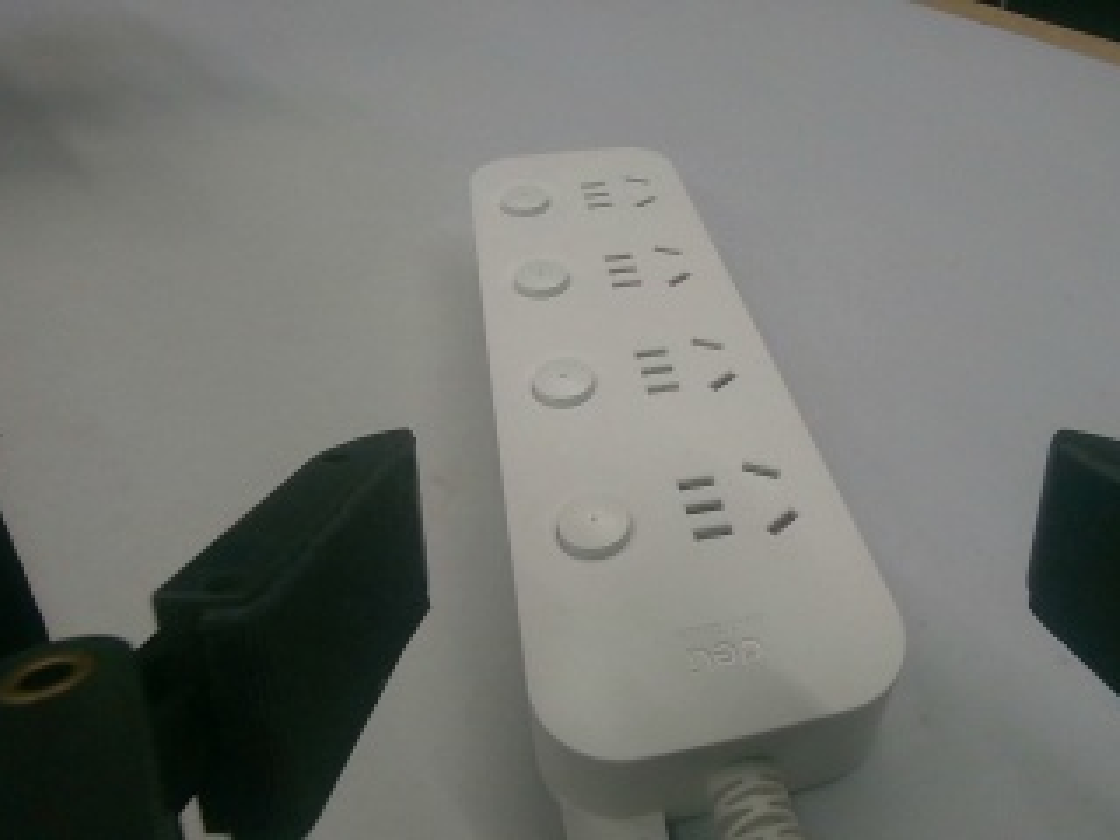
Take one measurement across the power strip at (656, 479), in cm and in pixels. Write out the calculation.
True size ≈ 6.6 cm
Edges: (507, 498), (820, 459)
Size in the image = √((820 - 507)² + (498 - 459)²) = 315 px
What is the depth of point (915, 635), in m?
0.169
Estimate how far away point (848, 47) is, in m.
0.422
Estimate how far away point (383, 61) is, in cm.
39.6
